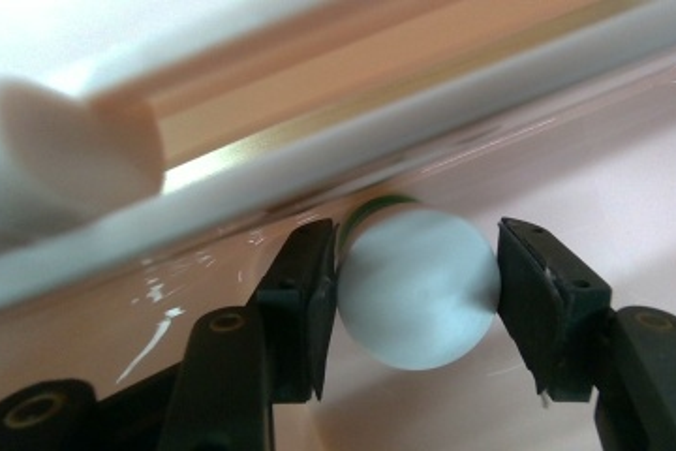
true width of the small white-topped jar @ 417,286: 3.7 centimetres
